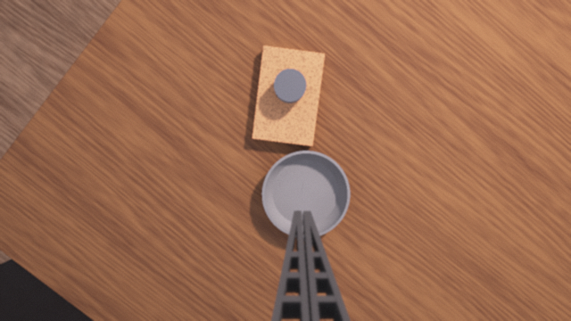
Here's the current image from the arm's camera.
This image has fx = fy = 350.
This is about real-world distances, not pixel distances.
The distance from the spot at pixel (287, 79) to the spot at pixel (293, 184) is 4.4 inches.
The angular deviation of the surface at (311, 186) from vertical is 90 deg.
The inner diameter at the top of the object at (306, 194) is 3.5 inches.
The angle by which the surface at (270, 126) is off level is 0 deg.
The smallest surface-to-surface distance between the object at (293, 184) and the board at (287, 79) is 0.2 inches.
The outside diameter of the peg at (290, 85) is 1.3 inches.
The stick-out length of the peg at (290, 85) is 0.8 inches.
